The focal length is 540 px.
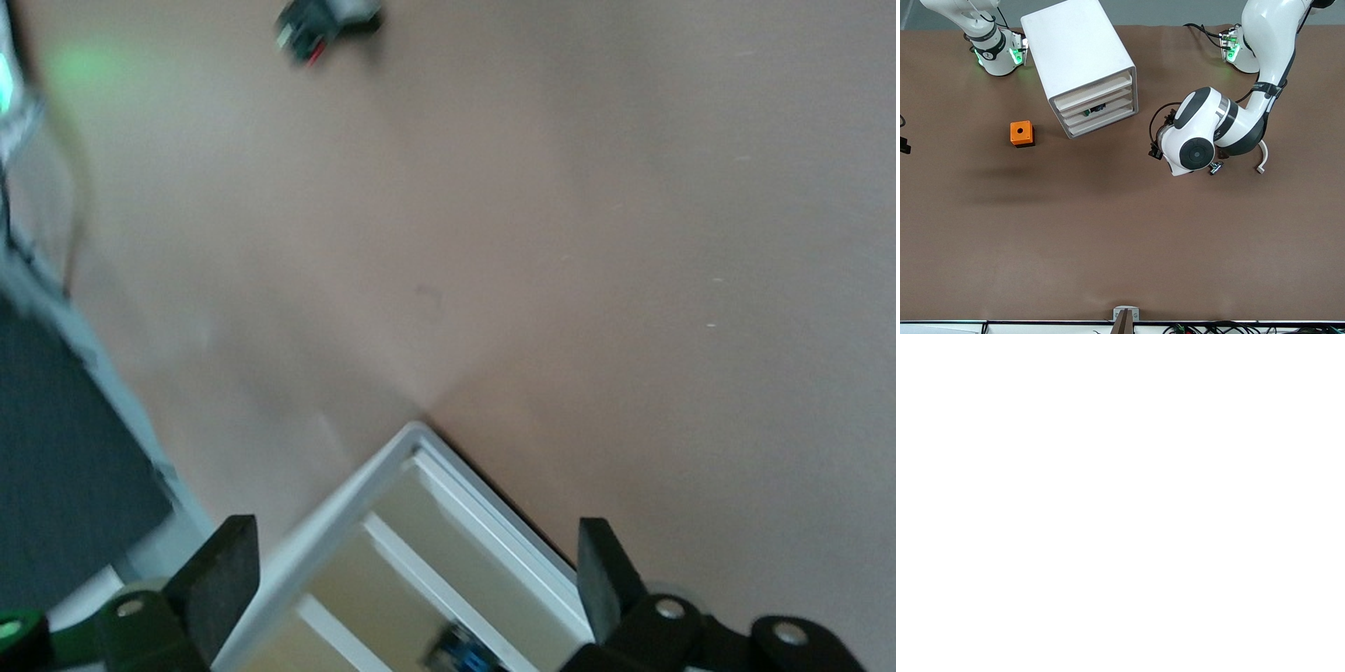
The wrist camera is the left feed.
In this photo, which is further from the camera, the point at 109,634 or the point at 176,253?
the point at 176,253

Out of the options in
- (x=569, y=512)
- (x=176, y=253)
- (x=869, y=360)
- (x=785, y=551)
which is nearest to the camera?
(x=869, y=360)

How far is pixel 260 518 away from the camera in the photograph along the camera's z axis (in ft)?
2.149

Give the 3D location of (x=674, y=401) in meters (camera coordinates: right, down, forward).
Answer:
(0.129, 0.034, 0.316)

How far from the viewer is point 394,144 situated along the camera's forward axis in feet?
1.075

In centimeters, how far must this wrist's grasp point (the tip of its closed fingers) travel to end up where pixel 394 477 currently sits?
22.8

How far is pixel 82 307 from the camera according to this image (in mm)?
632

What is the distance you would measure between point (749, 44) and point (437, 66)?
0.151 m

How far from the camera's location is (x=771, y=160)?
23.8 cm

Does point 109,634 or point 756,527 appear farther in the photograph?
point 756,527

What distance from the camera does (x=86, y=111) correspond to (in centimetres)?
45.9

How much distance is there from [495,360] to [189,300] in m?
0.321

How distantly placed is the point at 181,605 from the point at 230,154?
36.4 centimetres

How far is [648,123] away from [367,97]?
164mm

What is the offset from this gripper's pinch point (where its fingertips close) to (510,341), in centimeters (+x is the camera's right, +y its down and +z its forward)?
(4.8, -6.2, 19.0)

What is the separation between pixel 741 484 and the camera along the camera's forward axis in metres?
0.319

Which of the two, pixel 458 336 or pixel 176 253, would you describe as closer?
pixel 458 336

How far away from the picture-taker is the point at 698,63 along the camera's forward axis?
235 mm

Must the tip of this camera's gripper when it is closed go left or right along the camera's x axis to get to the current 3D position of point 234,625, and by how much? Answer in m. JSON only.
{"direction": "left", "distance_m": 0.044}

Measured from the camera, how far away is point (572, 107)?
268 mm

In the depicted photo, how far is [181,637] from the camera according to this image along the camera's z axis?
8.9 cm

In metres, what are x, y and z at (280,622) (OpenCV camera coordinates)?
(-0.095, 0.156, 0.299)

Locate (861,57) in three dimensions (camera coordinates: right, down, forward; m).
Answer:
(0.158, -0.110, 0.209)

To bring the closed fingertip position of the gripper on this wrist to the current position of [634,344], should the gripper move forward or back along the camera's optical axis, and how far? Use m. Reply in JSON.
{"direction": "forward", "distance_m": 0.147}

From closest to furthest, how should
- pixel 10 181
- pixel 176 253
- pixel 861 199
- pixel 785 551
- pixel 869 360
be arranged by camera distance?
pixel 861 199 < pixel 869 360 < pixel 785 551 < pixel 176 253 < pixel 10 181

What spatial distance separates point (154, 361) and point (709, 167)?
585 millimetres

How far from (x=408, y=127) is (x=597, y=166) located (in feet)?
0.375
